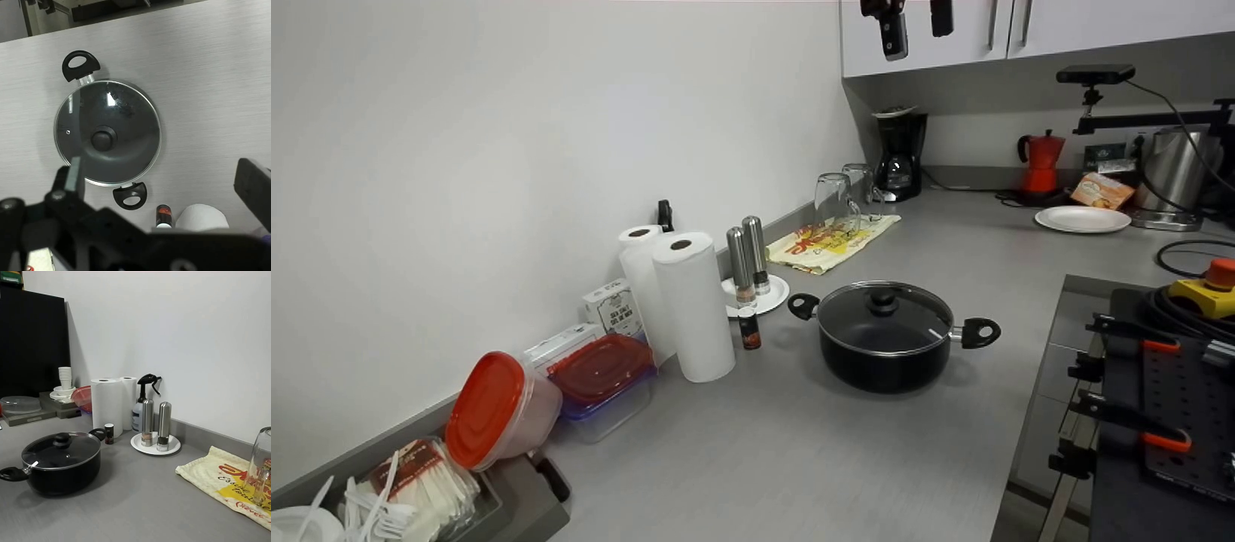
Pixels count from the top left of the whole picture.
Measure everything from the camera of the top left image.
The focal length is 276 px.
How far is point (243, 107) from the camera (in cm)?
65.3
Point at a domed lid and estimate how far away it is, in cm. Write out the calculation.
Position in the image: (113, 116)
Endpoints: (67, 97), (151, 166)
Apparent size = √((151 − 67)² + (166 − 97)²) = 109 px
Actual size ≈ 24.8 cm
Distance from the camera = focal length × actual size ÷ apparent size = 276 × 24.8 ÷ 109 = 62.8 cm
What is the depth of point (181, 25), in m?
0.63
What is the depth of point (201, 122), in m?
0.68
